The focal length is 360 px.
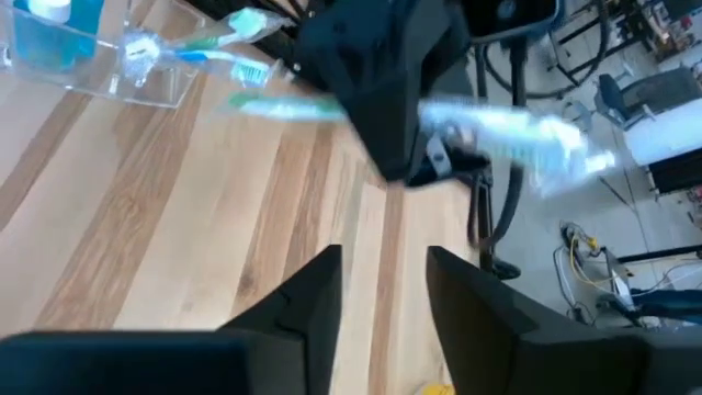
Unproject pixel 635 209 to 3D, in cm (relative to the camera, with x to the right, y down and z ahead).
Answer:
(338.2, 11.7, 418.6)

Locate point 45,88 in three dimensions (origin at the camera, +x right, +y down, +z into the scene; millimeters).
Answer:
(-254, -92, 294)

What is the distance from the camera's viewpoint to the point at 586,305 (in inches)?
109.72

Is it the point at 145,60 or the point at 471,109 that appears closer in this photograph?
the point at 471,109

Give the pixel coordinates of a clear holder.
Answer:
(144, 57)

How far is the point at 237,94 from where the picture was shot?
1.347 ft

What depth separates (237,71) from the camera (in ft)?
0.851

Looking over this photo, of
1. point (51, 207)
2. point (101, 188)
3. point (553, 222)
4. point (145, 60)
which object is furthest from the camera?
point (553, 222)

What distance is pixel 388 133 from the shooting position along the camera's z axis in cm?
11.9

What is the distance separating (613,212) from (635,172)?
3.959 ft

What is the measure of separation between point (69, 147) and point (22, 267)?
100mm

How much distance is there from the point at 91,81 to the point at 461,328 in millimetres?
375

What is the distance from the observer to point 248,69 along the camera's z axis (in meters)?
0.256

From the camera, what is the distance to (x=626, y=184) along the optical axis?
14.014ft

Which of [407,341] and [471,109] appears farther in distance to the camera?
[407,341]

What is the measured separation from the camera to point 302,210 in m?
0.418

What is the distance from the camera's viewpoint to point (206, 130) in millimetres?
373

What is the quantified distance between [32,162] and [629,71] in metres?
5.323
